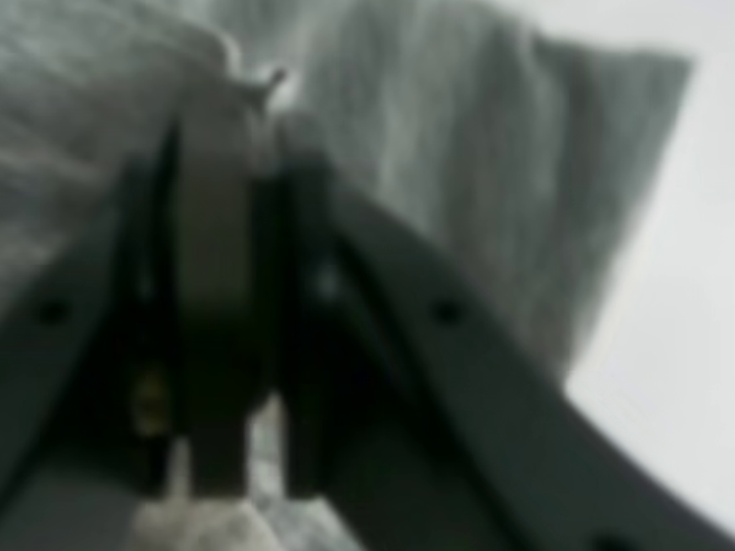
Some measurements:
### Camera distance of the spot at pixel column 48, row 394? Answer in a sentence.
It's about 7.2 centimeters away.

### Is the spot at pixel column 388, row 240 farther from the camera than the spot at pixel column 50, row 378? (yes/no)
yes

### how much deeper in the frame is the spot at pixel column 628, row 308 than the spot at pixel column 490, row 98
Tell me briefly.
About 4.0 centimeters.

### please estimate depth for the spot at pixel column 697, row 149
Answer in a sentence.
I'd say 21.0 centimeters.

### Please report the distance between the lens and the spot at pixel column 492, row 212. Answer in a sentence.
The camera is 17.6 centimeters from the spot at pixel column 492, row 212.

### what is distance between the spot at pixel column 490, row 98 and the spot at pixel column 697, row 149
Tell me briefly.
Approximately 6.1 centimeters.

